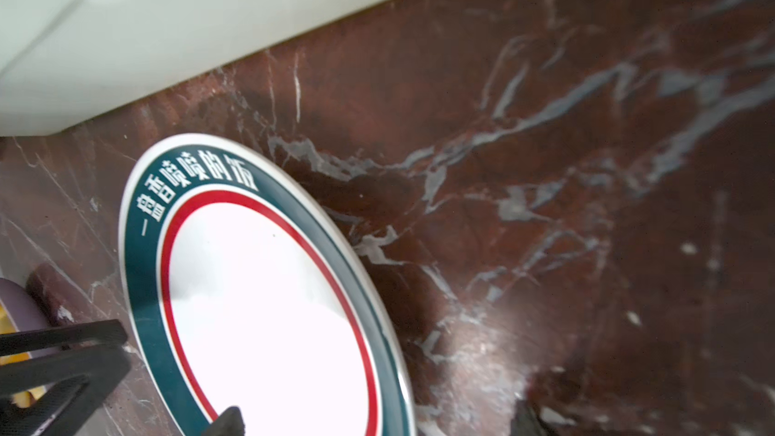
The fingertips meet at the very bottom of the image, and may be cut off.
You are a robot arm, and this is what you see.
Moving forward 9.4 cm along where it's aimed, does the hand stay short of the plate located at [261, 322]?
no
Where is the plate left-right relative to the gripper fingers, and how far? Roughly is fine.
left: 5 cm
